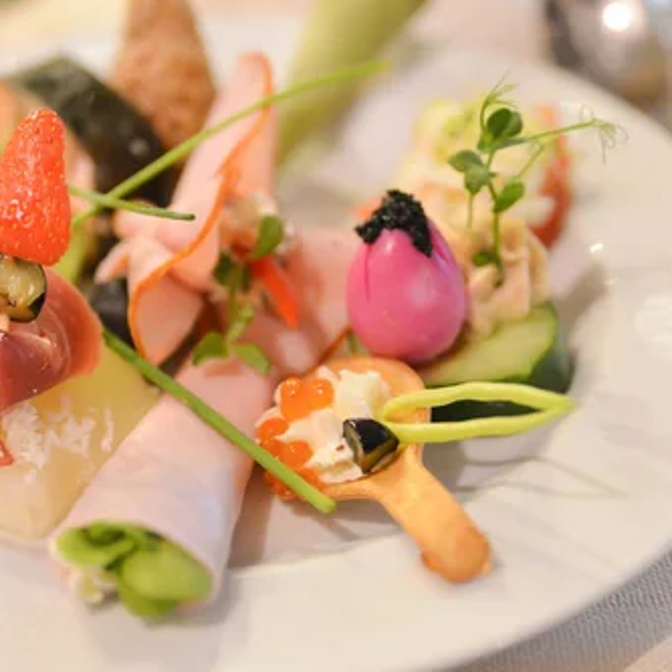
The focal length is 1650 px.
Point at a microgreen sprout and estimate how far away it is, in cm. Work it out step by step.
Location: (503, 138)
Edge pixels: (467, 225), (582, 107)
Size in the image = √((582 − 467)² + (225 − 107)²) = 165 px
Actual size ≈ 3.7 cm
Distance from the camera = focal length × actual size ÷ size in the image = 1650 × 3.7 ÷ 165 = 37.0 cm
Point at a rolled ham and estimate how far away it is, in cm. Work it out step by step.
Location: (202, 194)
Edge pixels: (138, 348), (267, 61)
Size in the image = √((267 − 138)² + (348 − 61)²) = 315 px
Actual size ≈ 7.2 cm
Distance from the camera = focal length × actual size ÷ size in the image = 1650 × 7.2 ÷ 315 = 37.7 cm
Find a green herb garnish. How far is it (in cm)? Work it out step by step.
Location: (222, 126)
Edge pixels: (73, 218), (384, 61)
Size in the image = √((384 − 73)² + (218 − 61)²) = 348 px
Actual size ≈ 7.7 cm
Distance from the camera = focal length × actual size ÷ size in the image = 1650 × 7.7 ÷ 348 = 36.5 cm
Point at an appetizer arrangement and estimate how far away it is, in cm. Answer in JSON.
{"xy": [182, 305], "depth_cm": 38.1}
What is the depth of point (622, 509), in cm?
32.7
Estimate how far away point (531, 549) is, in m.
0.323
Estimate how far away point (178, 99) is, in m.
0.442
